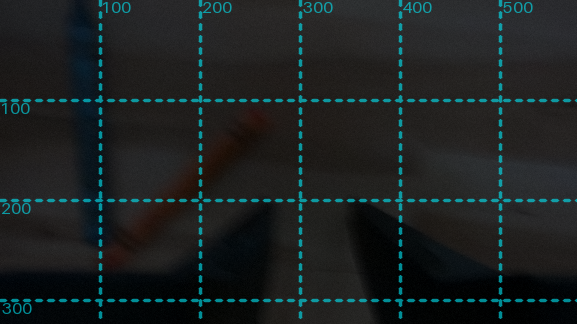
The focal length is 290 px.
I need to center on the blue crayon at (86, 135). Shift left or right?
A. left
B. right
A
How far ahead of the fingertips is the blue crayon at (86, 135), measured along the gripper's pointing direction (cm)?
1.0 cm
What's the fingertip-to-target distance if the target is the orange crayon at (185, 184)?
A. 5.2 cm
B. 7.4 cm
A
